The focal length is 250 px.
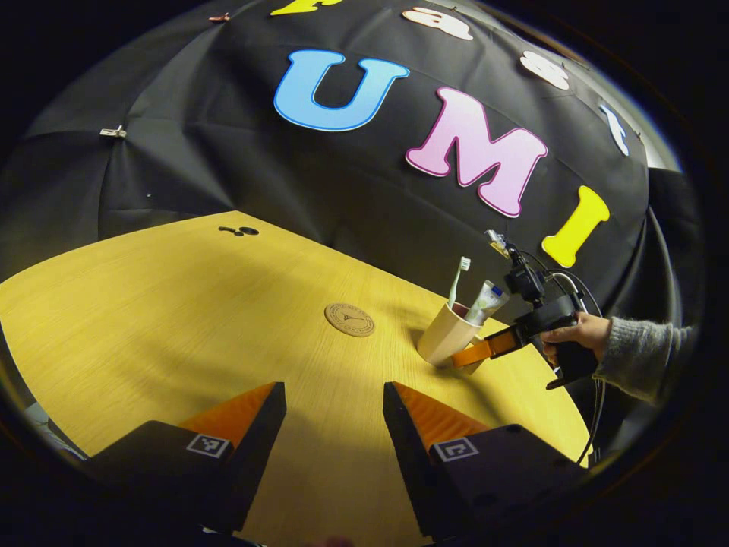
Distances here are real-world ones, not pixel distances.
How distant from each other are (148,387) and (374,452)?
22.5cm

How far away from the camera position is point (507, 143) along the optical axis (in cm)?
47.1

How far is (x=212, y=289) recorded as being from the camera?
303 mm

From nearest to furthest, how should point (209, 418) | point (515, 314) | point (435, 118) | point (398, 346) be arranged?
1. point (209, 418)
2. point (398, 346)
3. point (435, 118)
4. point (515, 314)

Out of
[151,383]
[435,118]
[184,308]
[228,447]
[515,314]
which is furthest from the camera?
[515,314]

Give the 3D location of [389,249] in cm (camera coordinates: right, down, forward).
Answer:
(6.9, -7.6, 67.0)

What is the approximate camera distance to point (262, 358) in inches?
9.30

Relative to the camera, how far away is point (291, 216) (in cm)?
65.0

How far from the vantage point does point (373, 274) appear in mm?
648

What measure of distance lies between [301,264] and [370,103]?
1.583 ft

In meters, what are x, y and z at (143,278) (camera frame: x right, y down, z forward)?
(-0.311, 0.005, 0.239)

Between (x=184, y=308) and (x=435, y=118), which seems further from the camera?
(x=435, y=118)

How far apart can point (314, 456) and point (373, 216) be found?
592 millimetres

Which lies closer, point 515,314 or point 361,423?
point 361,423

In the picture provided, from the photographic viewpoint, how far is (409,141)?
0.508m

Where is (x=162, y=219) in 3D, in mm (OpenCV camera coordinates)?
(-600, -196, 529)

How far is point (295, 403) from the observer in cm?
20.0

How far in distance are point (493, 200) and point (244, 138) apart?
69.5 centimetres

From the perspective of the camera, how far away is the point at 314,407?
0.676 ft

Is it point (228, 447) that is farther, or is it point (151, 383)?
point (151, 383)

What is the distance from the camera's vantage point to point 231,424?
81mm

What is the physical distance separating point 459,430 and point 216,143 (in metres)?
0.802
